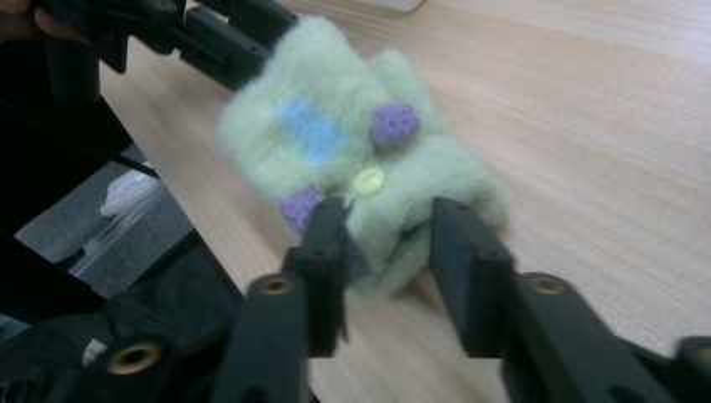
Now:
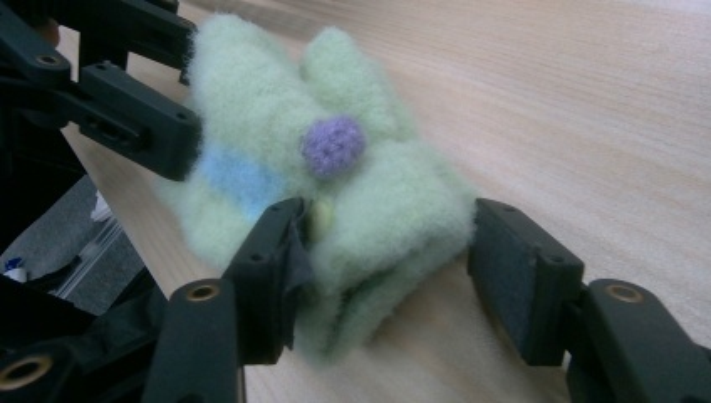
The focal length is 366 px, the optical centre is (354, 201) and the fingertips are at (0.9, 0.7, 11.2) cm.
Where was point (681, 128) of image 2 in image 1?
[666, 144]
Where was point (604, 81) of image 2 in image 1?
[607, 105]
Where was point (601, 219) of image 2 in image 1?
[599, 210]
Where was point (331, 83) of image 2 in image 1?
[391, 87]
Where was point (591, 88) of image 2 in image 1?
[596, 110]
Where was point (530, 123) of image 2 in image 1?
[545, 134]
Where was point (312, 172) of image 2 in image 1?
[375, 137]
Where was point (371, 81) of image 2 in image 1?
[422, 92]
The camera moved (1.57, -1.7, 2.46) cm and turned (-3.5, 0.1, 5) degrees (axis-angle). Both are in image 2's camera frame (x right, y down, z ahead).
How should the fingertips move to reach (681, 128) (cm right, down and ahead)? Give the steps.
Same point in image 1: (666, 144)
Lens distortion: small
Without the rotation = (666, 144) rotated by (3.5, -0.1, -5) degrees = (662, 94)
Parallax in y = 94 − 128 = -34 px
Pixels from centre = 94 − 201 = -107 px
Depth = (focal length × move down − pixels from centre × move ahead) / parallax = (366 × (-1.7) − (-107) × 2.46) / (-34) = (-622.2 − (-263.22)) / (-34) = -358.98 / (-34) = 10.6 cm
Right of the camera = (x − centre x) × depth / focal length = (681 − 354) × 10.6 / 366 = 9.5 cm
Down from the camera = (y − centre y) × depth / focal length = (128 − 201) × 10.6 / 366 = -2.1 cm
Offset = (right, down, depth) − fingertips = (9.5, -2.1, 10.6) − (0.9, 0.7, 11.2) = (8.6, -2.8, -0.6) cm
If I closed now, would that point be between the fingertips? no
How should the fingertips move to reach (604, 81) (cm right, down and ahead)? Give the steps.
Same point in image 1: (607, 105)
Lens distortion: small
Without the rotation = (607, 105) rotated by (3.5, -0.1, -5) degrees = (601, 59)
Parallax in y = 59 − 81 = -22 px
Pixels from centre = 59 − 201 = -142 px
Depth = (focal length × move down − pixels from centre × move ahead) / parallax = (366 × (-1.7) − (-142) × 2.46) / (-22) = (-622.2 − (-349.32)) / (-22) = -272.88 / (-22) = 12.4 cm
Right of the camera = (x − centre x) × depth / focal length = (604 − 354) × 12.4 / 366 = 8.5 cm
Down from the camera = (y − centre y) × depth / focal length = (81 − 201) × 12.4 / 366 = -4.1 cm
Offset = (right, down, depth) − fingertips = (8.5, -4.1, 12.4) − (0.9, 0.7, 11.2) = (7.6, -4.8, 1.2) cm
If I closed now, would that point be between the fingertips? no
